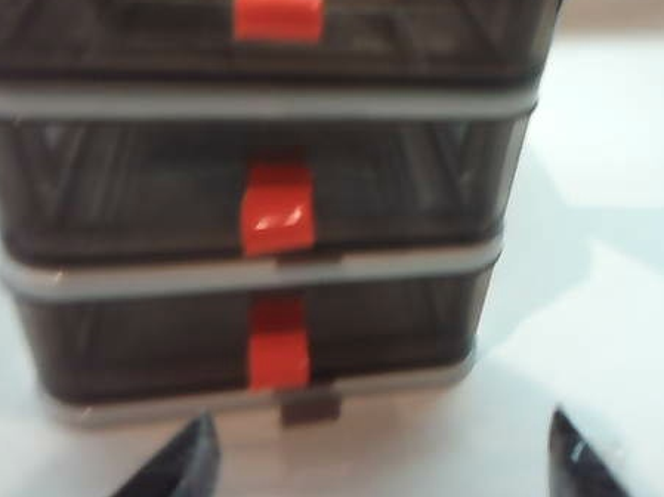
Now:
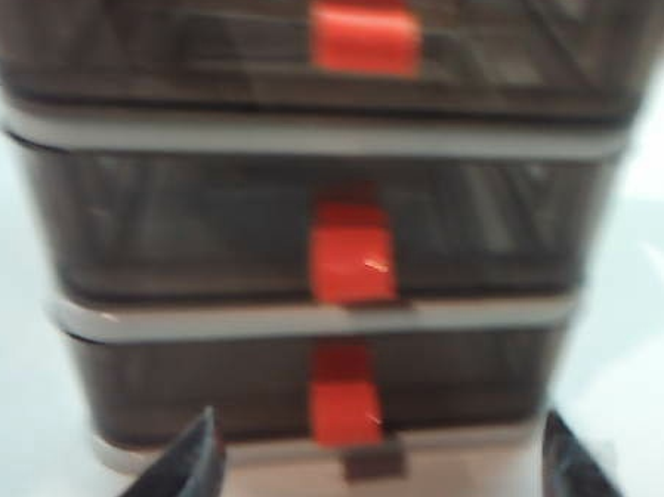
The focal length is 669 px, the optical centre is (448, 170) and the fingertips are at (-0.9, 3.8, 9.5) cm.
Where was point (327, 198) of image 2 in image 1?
[258, 161]
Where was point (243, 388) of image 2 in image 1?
[183, 343]
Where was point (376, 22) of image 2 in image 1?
out of view
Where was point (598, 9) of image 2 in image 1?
out of view
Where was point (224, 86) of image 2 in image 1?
[156, 58]
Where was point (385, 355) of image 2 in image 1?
[316, 308]
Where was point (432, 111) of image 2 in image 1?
[350, 76]
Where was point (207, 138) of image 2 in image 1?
[143, 106]
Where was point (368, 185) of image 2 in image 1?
[299, 149]
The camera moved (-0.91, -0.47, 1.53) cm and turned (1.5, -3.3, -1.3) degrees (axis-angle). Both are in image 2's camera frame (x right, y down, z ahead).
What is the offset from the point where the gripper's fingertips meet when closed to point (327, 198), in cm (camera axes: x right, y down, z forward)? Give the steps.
In image 1: (258, 161)
Lens distortion: small
Without the rotation = (258, 161) rotated by (-1.5, 3.3, 1.3) degrees = (299, 175)
Shift in x = 299 - 327 = -28 px
Pixels from centre = 299 - 448 = -149 px
Depth = (focal length * move right - pixels from centre * move ahead) / shift = (669 * (-0.91) - (-149) * 1.53) / (-28) = (-608.79 - (-227.97)) / (-28) = -380.82 / (-28) = 13.6 cm
Right of the camera = (x - centre x) * depth / focal length = (327 - 448) * 13.6 / 669 = -2.5 cm
Down from the camera = (y - centre y) * depth / focal length = (198 - 170) * 13.6 / 669 = 0.6 cm
Offset = (right, down, depth) - fingertips = (-2.5, 0.6, 13.6) - (-0.9, 3.8, 9.5) = (-1.6, -3.2, 4.1) cm
Between the fingers? no
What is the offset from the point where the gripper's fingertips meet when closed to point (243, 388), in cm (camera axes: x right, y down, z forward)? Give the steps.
In image 1: (183, 343)
Lens distortion: small
Without the rotation = (183, 343) rotated by (-1.5, 3.3, 1.3) degrees = (221, 352)
Shift in y = 352 - 388 = -36 px
Pixels from centre = 352 - 170 = 182 px
Depth = (focal length * move down - pixels from centre * move ahead) / shift = (669 * (-0.47) - 182 * 1.53) / (-36) = (-314.43 - 278.46) / (-36) = -592.89 / (-36) = 16.5 cm
Right of the camera = (x - centre x) * depth / focal length = (243 - 448) * 16.5 / 669 = -5.1 cm
Down from the camera = (y - centre y) * depth / focal length = (388 - 170) * 16.5 / 669 = 5.4 cm
Offset = (right, down, depth) - fingertips = (-5.1, 5.4, 16.5) - (-0.9, 3.8, 9.5) = (-4.2, 1.6, 7.0) cm
Between the fingers? no
